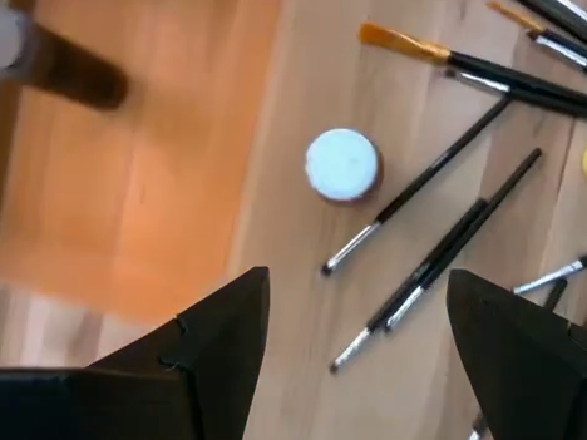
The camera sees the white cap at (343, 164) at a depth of 0.151 m.
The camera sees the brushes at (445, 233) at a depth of 0.238 m.
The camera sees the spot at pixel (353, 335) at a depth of 0.251 m.
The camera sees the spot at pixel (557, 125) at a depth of 0.223 m.
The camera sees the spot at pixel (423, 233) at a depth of 0.241 m.
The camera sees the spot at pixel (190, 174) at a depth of 0.272 m.
